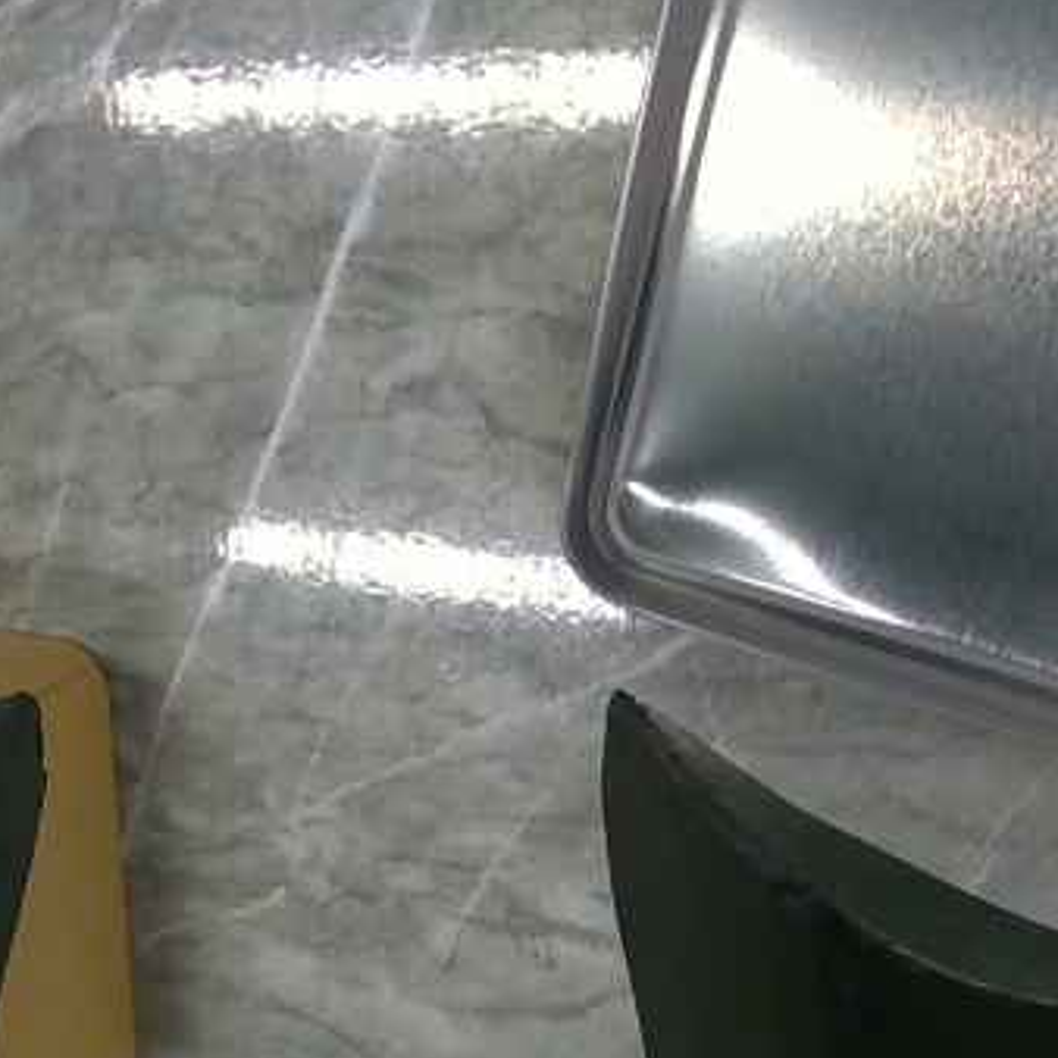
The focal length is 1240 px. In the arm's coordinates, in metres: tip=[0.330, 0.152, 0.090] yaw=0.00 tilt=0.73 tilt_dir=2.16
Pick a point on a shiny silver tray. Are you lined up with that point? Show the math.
Shiny silver tray: at (965, 395)
Spot straight below the gripper: (532, 569)
Gap right in the picture ≈ 0.065 m
Gap up in the picture ≈ 0.035 m
Picture right, in the arm's axes = (cos(yaw), sin(yaw)) = (cos(0.00), sin(0.00)) = (1.000, 0.000)
Picture up, in the arm's axes = (-sin(yaw), cos(yaw)) = (0.000, 1.000)
Move = gap right × picture right + gap up × picture up = 0.065 × (1.000, 0.000) + 0.035 × (0.000, 1.000) = (0.065, 0.035) m
Target = tip + move = (0.330, 0.152) + (0.065, 0.035) = (0.395, 0.187) m
Distance to move = √(0.065² + 0.035²) = 0.074 m
Lined up (within 0.02 m)? 0.074 ≥ 0.02, so no
